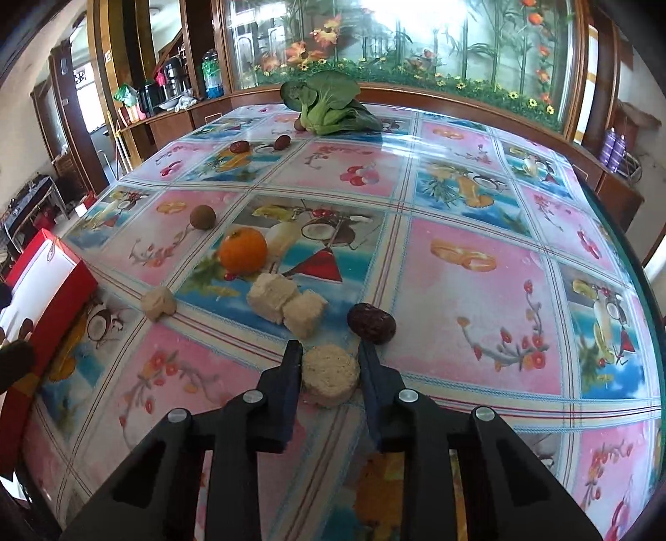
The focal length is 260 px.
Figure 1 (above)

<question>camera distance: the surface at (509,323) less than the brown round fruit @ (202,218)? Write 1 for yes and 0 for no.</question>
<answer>1</answer>
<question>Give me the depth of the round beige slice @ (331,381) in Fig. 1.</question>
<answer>10.4 cm</answer>
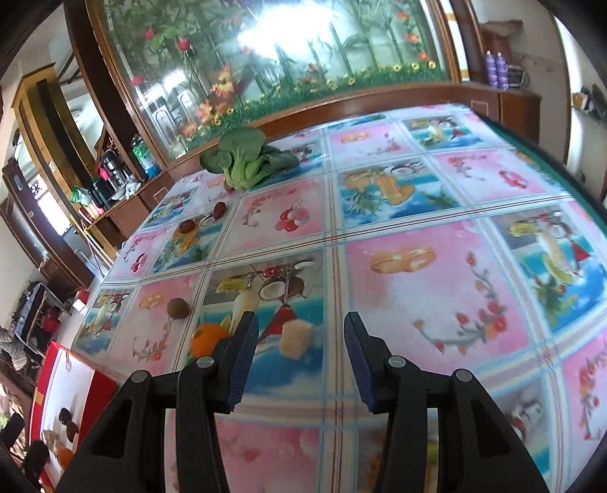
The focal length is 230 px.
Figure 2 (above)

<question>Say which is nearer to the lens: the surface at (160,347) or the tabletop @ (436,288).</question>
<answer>the tabletop @ (436,288)</answer>
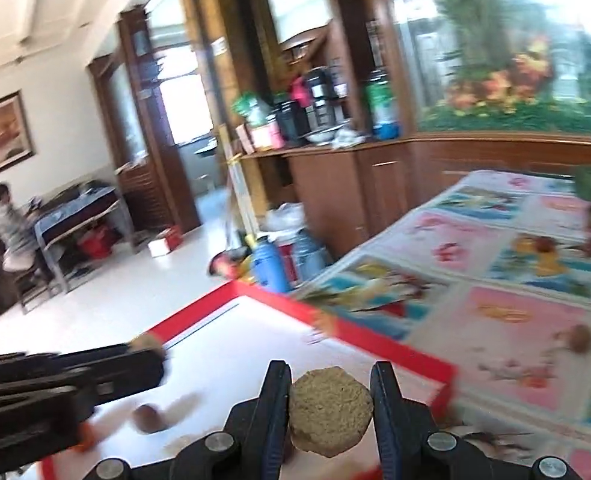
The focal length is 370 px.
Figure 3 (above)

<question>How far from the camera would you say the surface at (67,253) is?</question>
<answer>342.6 cm</answer>
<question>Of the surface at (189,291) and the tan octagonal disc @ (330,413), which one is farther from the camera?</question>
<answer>the surface at (189,291)</answer>
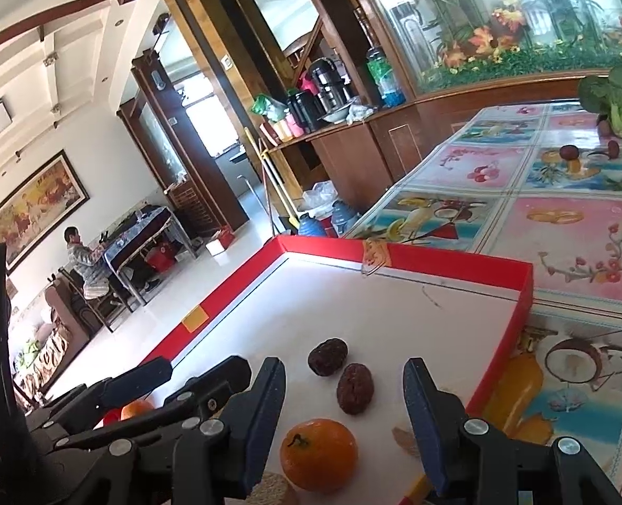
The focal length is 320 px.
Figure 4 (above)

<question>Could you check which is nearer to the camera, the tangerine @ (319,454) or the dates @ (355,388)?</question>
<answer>the tangerine</answer>
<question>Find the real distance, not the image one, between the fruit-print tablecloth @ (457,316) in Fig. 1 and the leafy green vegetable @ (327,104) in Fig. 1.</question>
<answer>32.7 cm</answer>
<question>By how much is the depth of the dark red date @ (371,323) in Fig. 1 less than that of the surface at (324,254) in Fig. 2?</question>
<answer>8.3 cm</answer>
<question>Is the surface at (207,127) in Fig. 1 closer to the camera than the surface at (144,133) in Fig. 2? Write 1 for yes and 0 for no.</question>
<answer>1</answer>
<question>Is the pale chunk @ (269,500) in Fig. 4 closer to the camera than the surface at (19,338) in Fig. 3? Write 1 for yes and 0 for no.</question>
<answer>1</answer>
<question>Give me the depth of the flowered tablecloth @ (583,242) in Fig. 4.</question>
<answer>17.9 cm</answer>
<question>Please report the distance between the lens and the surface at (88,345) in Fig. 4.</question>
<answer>314.1 cm</answer>
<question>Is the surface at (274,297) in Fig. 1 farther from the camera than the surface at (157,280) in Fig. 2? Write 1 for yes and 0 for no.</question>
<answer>0</answer>
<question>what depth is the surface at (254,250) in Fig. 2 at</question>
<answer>24.7 cm</answer>
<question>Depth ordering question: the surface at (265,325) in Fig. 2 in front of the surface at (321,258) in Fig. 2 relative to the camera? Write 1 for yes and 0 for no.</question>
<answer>1</answer>
